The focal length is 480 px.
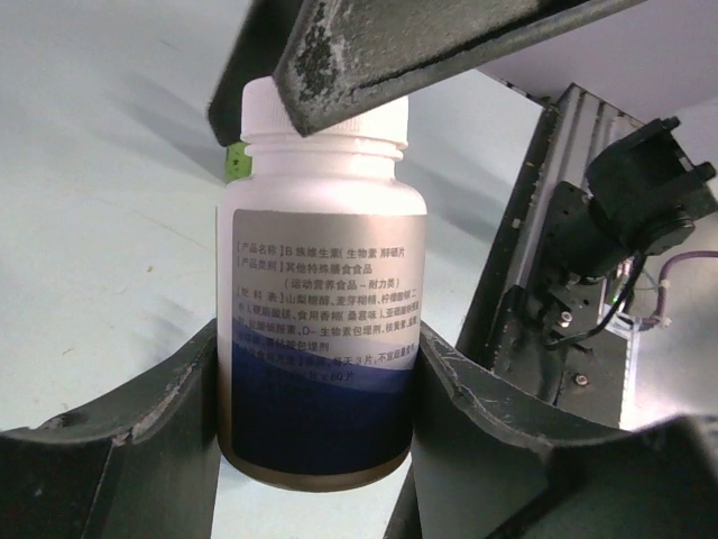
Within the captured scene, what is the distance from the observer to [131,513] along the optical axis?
67 millimetres

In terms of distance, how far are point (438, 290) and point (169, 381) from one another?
356 mm

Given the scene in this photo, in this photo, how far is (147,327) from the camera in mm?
333

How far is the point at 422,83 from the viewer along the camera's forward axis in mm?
93

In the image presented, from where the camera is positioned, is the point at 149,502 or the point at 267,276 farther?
the point at 267,276

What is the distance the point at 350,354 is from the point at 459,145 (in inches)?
18.98

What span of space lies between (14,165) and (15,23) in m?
0.176

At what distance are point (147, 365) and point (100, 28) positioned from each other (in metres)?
0.359

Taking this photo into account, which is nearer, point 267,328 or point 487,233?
point 267,328

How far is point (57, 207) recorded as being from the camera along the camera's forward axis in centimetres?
35.5

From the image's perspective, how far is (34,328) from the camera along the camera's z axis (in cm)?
30.7

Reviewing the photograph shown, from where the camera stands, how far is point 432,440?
0.112 meters

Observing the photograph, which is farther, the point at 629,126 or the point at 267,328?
the point at 629,126

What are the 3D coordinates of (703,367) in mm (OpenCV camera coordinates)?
(332, 95, 484)

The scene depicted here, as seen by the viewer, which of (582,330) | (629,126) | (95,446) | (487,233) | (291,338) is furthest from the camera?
(629,126)

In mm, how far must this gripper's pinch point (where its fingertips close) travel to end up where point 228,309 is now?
47

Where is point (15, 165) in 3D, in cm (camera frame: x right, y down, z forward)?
(-27.2, -8.2, 36.2)

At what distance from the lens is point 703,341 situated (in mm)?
502

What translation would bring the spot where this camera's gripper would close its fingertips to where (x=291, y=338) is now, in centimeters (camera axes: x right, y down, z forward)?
(-0.3, -0.5, -4.9)

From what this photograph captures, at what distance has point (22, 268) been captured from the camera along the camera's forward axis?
1.062ft

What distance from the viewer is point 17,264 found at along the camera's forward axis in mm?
324

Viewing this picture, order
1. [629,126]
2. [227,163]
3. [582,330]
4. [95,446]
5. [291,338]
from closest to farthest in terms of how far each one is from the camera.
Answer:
[95,446], [291,338], [227,163], [582,330], [629,126]

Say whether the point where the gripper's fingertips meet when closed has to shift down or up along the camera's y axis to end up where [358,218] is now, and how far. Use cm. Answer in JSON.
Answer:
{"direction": "up", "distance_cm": 3.0}

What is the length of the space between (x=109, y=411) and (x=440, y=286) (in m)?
0.376

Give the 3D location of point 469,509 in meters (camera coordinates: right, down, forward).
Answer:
(0.020, 0.043, 0.087)

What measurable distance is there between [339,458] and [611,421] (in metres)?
0.390

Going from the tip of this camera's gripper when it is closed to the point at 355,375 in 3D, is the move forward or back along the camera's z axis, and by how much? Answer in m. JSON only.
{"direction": "back", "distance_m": 0.047}
